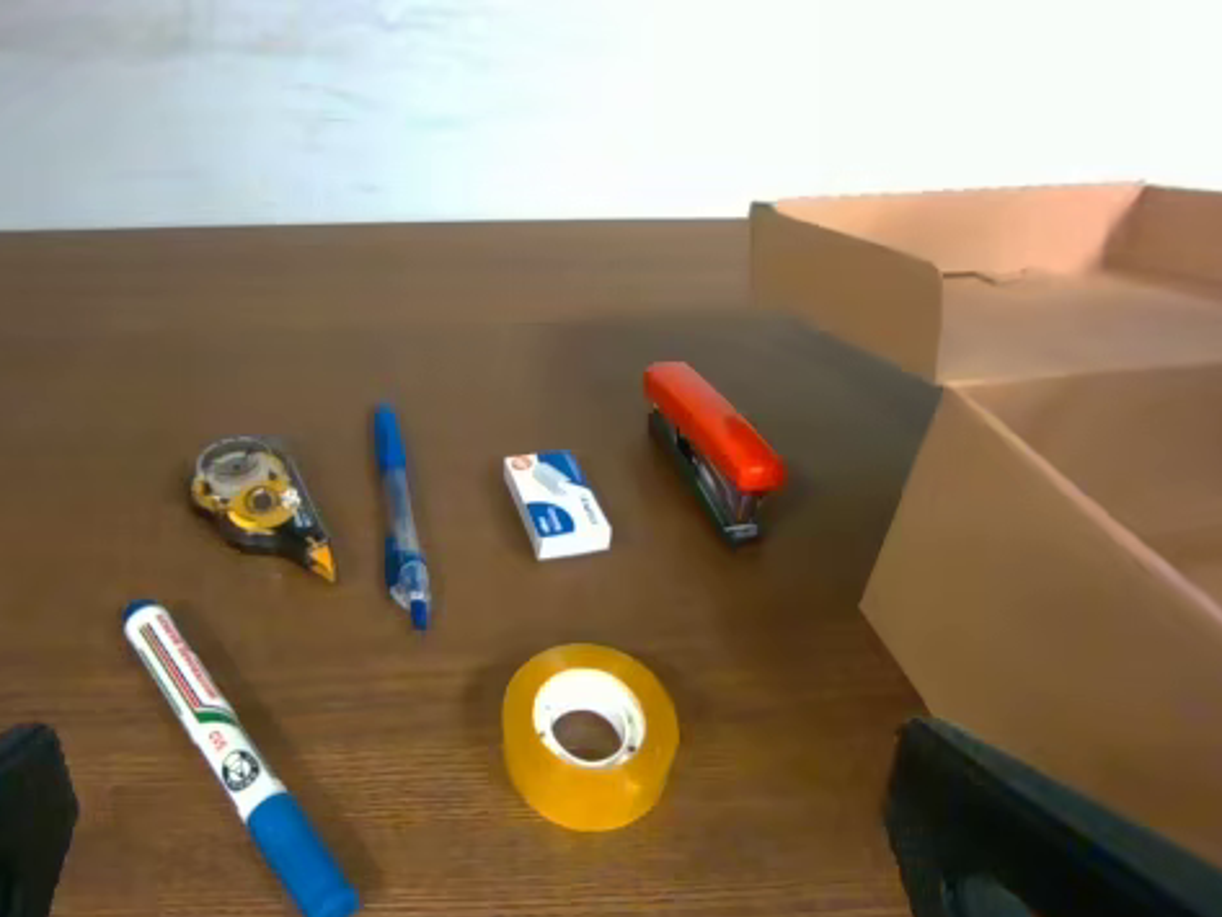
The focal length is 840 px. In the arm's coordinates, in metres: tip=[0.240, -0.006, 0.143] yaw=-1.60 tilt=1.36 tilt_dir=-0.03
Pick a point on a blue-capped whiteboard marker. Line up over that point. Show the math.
Blue-capped whiteboard marker: at (295, 853)
Going straight down, the gripper lands: below the image
Offset right in the image: about -0.053 m
Offset up in the image: about 0.060 m
Image right, in the arm's axes = (cos(yaw), sin(yaw)) = (cos(-1.60), sin(-1.60)) = (-0.029, -1.000)
Image up, in the arm's axes = (-sin(yaw), cos(yaw)) = (1.000, -0.029)
Move = offset right * image right + offset up * image up = -0.053 * (-0.029, -1.000) + 0.060 * (1.000, -0.029) = (0.062, 0.051) m
Target = tip + move = (0.240, -0.006) + (0.062, 0.051) = (0.302, 0.045) m
Distance to move = sqrt(0.062^2 + 0.051^2) = 0.080 m
Lined up before the move (within 0.02 m)? 0.080 >= 0.02, so no
